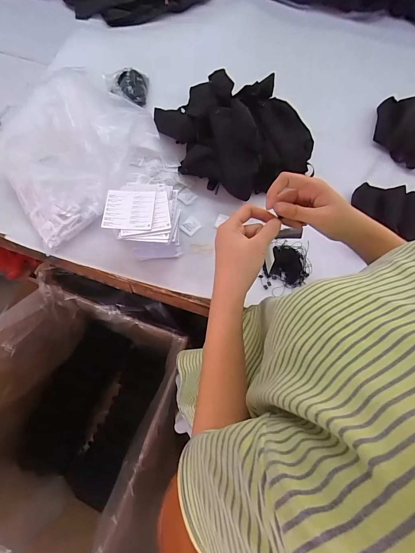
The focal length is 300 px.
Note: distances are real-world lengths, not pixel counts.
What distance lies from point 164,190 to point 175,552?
2.451ft

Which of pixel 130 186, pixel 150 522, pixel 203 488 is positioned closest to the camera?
pixel 203 488

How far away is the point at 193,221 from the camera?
2.422 feet

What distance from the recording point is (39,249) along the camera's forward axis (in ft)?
2.216

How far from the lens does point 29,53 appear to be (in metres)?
1.168

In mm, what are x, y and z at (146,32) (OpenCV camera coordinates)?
(-220, -862, 1015)

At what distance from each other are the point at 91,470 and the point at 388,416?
133.9cm

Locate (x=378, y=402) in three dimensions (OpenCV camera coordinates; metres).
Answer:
(0.075, 0.056, 0.142)

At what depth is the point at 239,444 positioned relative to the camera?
192 mm

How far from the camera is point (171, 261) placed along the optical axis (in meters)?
0.698

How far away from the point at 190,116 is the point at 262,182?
24.6cm

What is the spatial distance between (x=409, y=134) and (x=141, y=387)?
1.264 m

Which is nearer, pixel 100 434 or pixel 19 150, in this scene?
pixel 19 150

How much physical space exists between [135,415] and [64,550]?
1.792ft

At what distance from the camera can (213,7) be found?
1.057m

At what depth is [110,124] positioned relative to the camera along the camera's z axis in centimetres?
68.9

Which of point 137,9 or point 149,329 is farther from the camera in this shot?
point 137,9

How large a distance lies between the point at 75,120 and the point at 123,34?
0.608 m

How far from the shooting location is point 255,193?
0.783 metres

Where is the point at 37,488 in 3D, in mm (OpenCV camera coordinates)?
(-527, 649, 902)

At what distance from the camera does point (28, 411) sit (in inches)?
45.47

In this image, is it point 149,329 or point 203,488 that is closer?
point 203,488

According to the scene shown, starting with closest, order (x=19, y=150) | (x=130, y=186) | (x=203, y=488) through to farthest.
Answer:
(x=203, y=488), (x=130, y=186), (x=19, y=150)
